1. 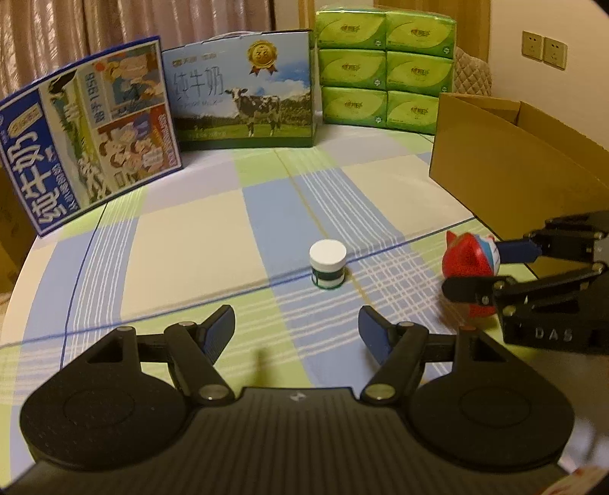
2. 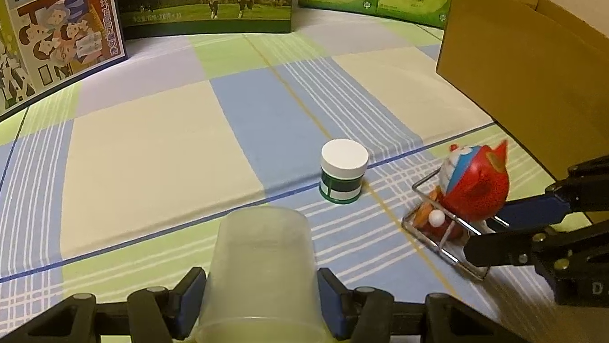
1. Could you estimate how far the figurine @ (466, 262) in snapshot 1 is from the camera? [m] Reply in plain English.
The estimated depth of the figurine @ (466, 262) in snapshot 1 from the camera is 0.166 meters.
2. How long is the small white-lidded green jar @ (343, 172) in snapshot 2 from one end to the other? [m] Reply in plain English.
The longest measurement of the small white-lidded green jar @ (343, 172) in snapshot 2 is around 0.043 meters.
